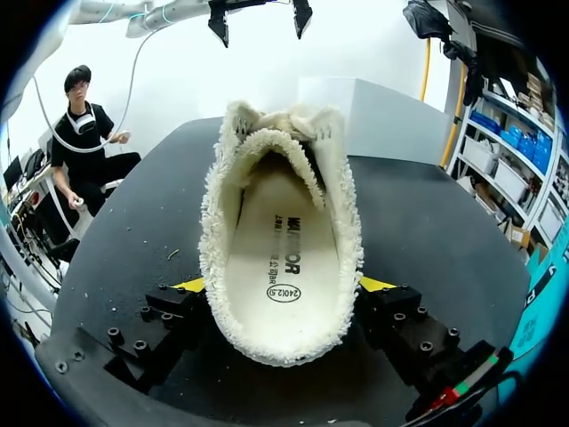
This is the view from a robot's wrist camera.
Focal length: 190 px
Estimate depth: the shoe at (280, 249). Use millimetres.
112
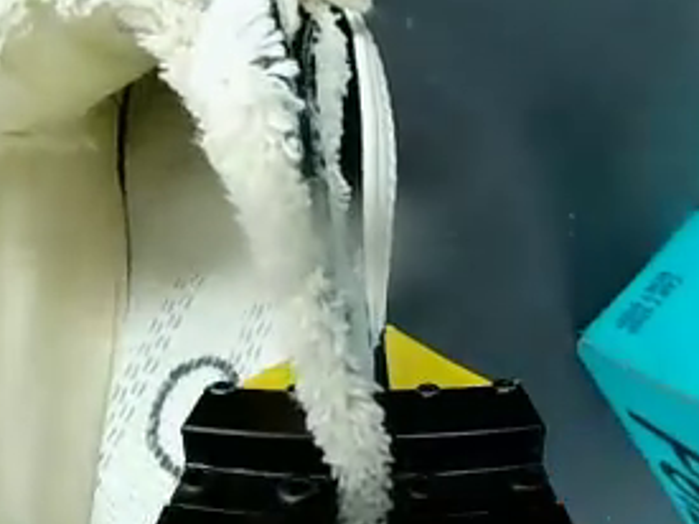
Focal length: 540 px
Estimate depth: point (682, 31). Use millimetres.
286
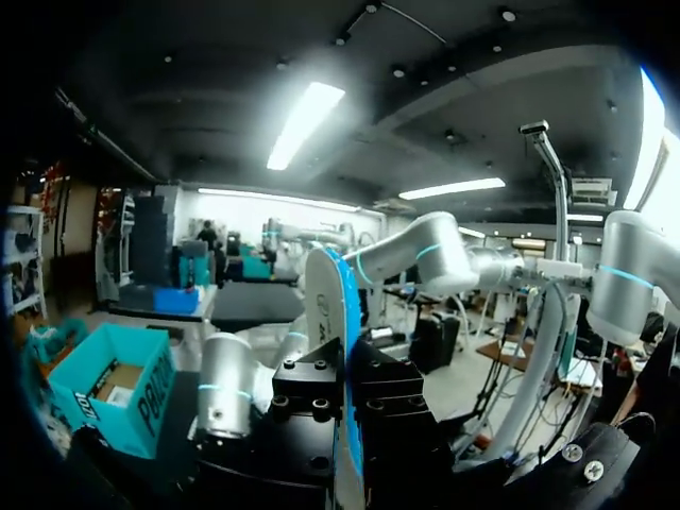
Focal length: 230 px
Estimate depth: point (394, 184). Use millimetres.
5643
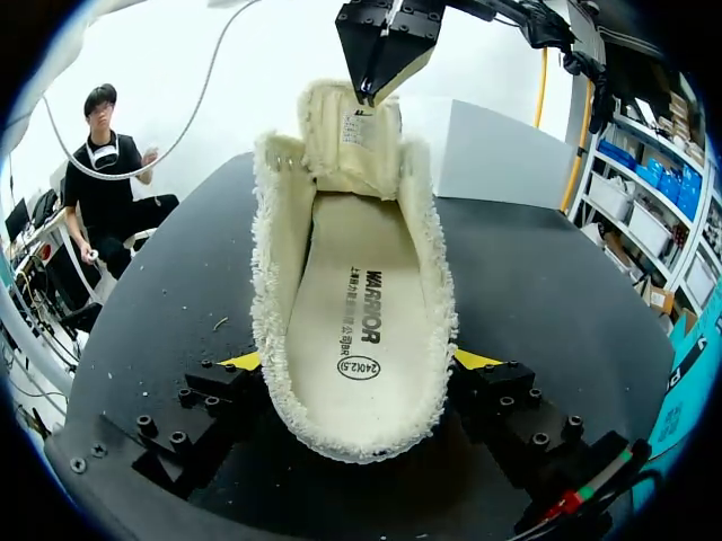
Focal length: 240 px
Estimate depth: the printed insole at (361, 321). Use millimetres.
107
